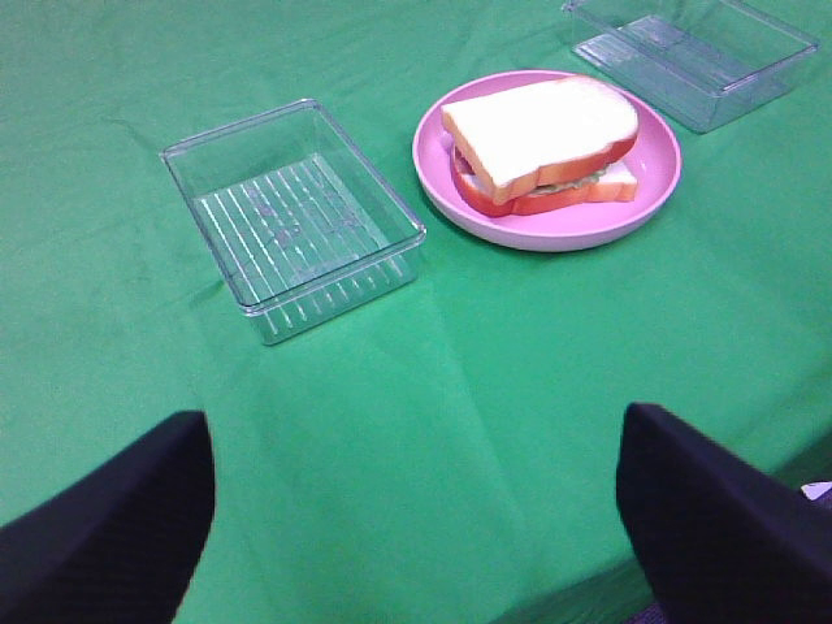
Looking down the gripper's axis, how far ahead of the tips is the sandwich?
~38.3cm.
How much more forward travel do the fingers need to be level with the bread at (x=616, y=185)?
~39.0cm.
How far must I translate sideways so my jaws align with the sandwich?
Right by 10.1cm.
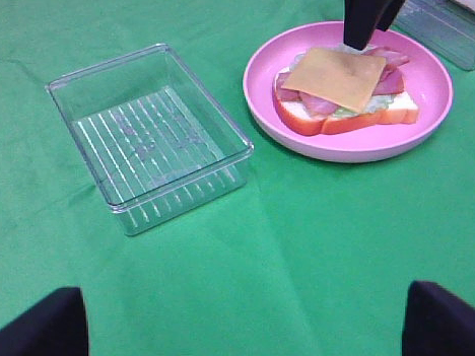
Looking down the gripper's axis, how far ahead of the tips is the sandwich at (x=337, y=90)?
~40.3cm.
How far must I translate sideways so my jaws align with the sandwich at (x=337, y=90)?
Right by 10.0cm.
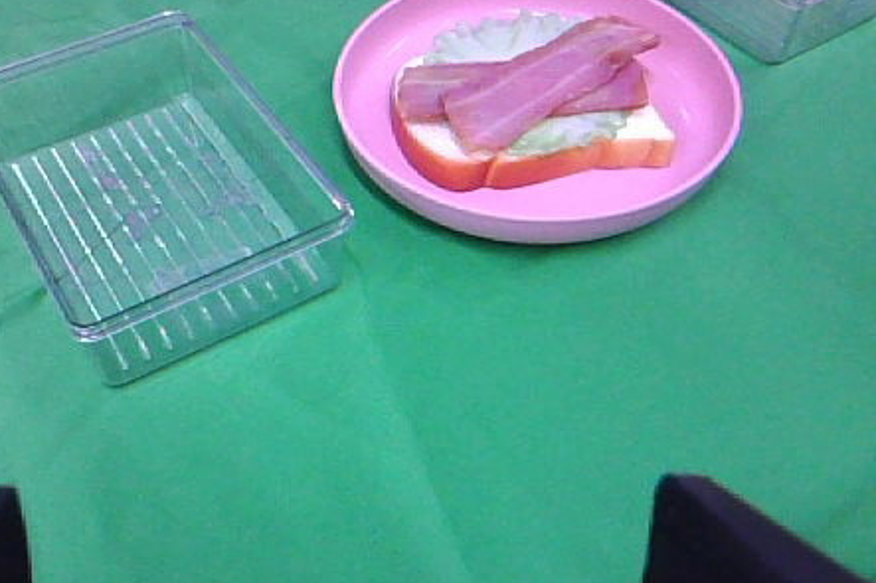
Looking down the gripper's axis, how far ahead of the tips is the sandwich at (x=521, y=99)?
~40.6cm.
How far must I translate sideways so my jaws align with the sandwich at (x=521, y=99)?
Right by 10.3cm.
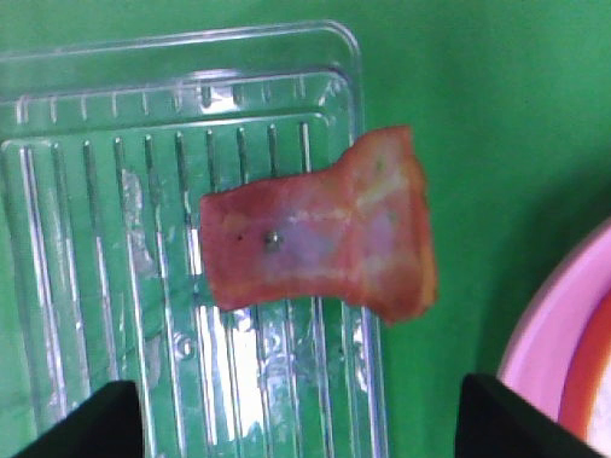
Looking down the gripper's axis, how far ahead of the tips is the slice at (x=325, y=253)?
~9.5cm.
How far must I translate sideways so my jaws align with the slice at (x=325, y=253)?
Right by 1.1cm.
